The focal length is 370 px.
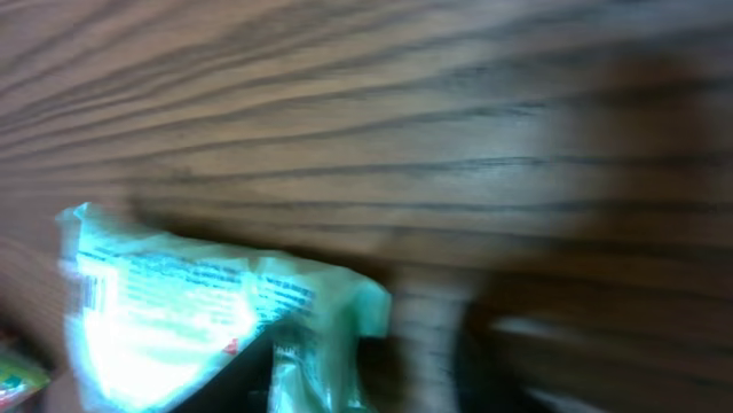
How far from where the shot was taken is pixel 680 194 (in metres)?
0.069

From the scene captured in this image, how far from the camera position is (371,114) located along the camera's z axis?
0.310 ft

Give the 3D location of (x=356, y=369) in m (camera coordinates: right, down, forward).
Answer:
(-0.002, 0.052, 0.117)

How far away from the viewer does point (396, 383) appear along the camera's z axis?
111mm

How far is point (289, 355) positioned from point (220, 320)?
2.2cm

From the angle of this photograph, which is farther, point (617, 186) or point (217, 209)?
point (217, 209)

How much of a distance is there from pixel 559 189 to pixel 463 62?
0.113 feet

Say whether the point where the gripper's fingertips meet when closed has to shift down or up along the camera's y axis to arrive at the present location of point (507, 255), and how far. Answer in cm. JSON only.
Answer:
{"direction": "up", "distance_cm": 2.3}

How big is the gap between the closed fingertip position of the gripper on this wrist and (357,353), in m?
0.023

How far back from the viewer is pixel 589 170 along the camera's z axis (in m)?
0.075

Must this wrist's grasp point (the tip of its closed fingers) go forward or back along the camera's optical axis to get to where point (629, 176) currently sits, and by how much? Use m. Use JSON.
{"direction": "back", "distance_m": 0.022}

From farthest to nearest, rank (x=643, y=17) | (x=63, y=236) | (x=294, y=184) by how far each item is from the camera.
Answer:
(x=63, y=236) > (x=294, y=184) > (x=643, y=17)

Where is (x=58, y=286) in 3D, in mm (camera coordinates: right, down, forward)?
(-171, 45, 206)

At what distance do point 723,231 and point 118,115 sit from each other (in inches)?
7.18

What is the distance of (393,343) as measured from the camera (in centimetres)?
10.8

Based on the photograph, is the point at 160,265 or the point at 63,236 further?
the point at 63,236

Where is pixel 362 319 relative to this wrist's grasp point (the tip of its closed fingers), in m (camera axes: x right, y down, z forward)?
(0.000, -0.003, 0.009)

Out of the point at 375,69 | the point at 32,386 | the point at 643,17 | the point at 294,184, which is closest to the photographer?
the point at 643,17

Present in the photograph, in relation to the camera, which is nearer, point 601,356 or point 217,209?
point 601,356

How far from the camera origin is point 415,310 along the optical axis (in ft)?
0.336

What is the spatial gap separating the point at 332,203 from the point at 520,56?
5.9 cm

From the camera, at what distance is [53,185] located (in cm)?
18.1

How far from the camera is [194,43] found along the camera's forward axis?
11.7 centimetres

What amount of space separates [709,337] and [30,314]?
12.93 inches

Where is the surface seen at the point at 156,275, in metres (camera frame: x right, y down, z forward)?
(-0.061, 0.021, 0.109)

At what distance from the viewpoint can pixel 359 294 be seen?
0.101 metres

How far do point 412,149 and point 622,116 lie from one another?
4.3cm
